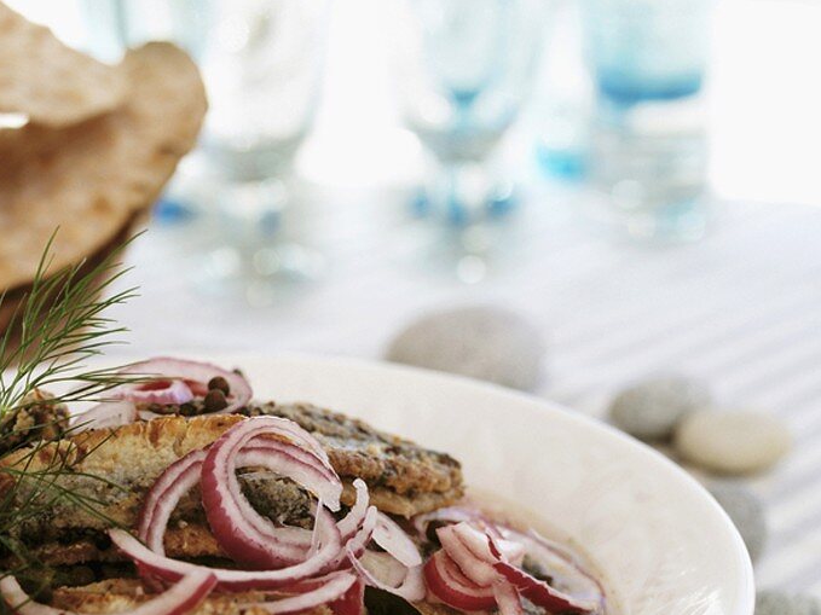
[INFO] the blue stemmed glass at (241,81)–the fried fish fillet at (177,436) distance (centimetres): 38
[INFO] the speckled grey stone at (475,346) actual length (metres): 0.05
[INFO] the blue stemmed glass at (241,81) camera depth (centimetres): 84
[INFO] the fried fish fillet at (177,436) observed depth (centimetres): 49
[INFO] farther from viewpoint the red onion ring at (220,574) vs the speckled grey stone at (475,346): speckled grey stone
